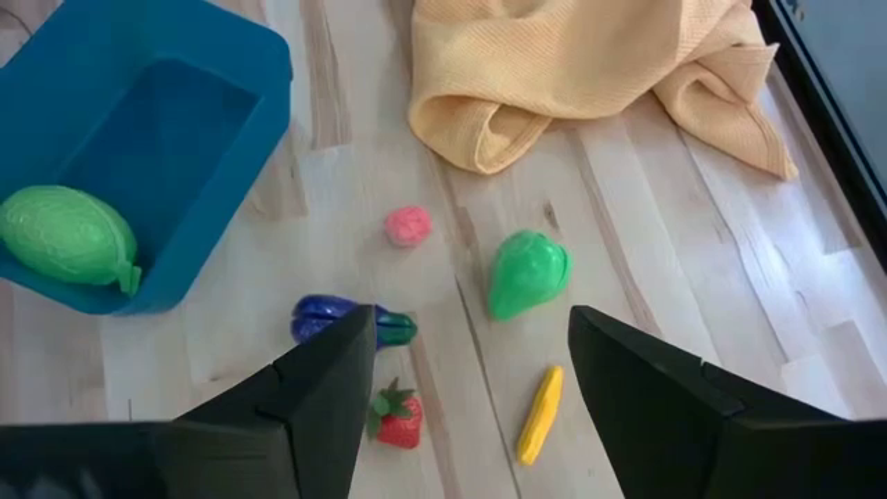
Input: Would sliding the teal tupperware leftward in the image start closing the horizontal gap to the yellow banana?
Output: no
Input: Measuring the yellow banana's sideways offset from the gripper along the camera's left-to-right axis, is it negative or positive?
Output: positive
Input: If a tool sweeps the red strawberry located at column 395, row 415 leftward in the camera image, does the red strawberry located at column 395, row 415 get closer to the teal tupperware?
Output: yes
